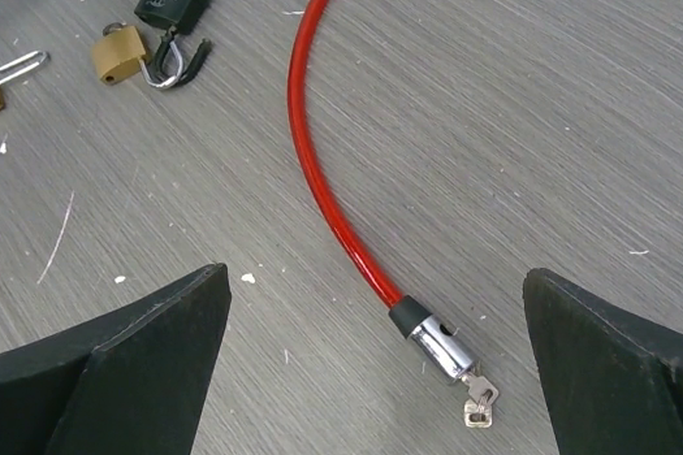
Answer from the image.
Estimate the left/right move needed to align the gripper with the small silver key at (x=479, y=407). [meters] 0.062 meters to the right.
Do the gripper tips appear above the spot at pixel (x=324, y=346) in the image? Yes.
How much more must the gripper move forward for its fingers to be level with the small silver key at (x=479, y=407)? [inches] 1.1 inches.
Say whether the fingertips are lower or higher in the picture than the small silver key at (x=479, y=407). Higher.
